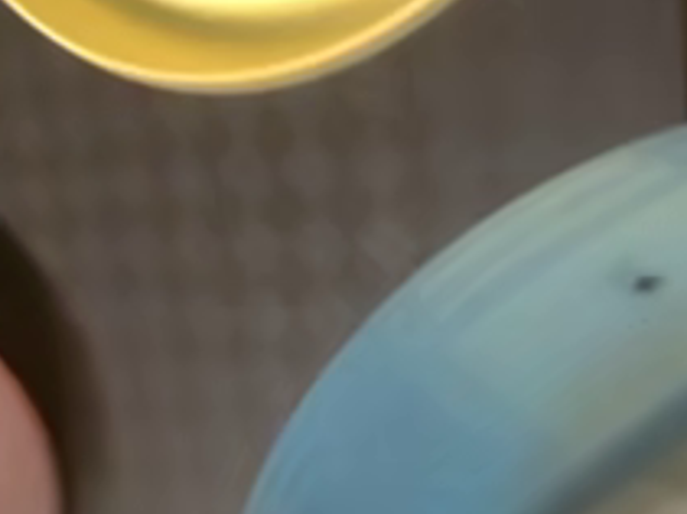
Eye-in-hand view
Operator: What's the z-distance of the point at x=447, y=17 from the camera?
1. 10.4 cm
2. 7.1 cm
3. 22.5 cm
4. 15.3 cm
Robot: 3
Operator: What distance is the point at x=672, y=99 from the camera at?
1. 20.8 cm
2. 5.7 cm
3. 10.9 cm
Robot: 1
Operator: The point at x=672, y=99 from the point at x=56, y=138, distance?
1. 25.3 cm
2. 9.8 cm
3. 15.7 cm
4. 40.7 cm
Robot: 3
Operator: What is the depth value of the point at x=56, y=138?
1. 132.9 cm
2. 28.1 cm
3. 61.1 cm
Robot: 2
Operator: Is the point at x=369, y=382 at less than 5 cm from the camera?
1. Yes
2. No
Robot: 2
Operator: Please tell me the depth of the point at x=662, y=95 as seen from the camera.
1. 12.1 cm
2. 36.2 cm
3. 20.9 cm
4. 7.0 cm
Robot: 3
